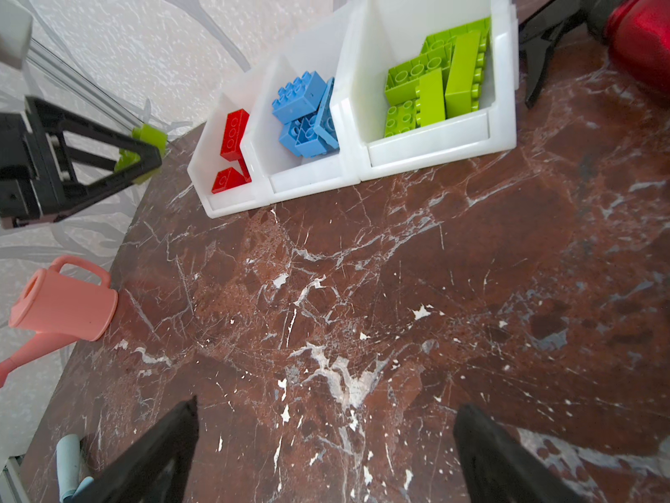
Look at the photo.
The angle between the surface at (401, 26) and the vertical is 0°.
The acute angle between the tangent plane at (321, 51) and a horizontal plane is 90°.
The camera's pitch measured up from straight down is 41°.
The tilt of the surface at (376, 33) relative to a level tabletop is 90°.
